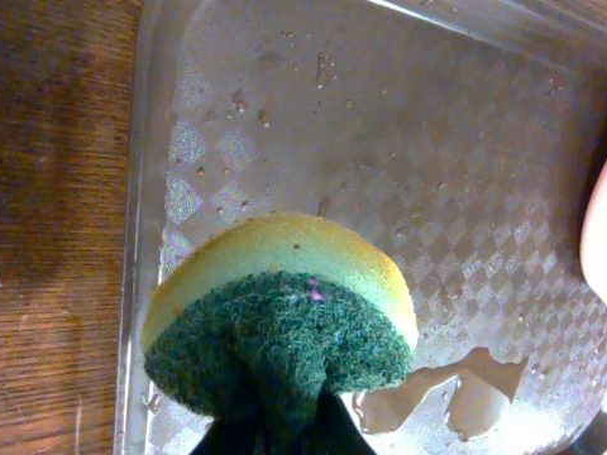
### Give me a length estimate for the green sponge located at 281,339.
4.6 cm

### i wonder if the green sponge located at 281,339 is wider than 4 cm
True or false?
false

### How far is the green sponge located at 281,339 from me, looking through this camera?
7.6 cm

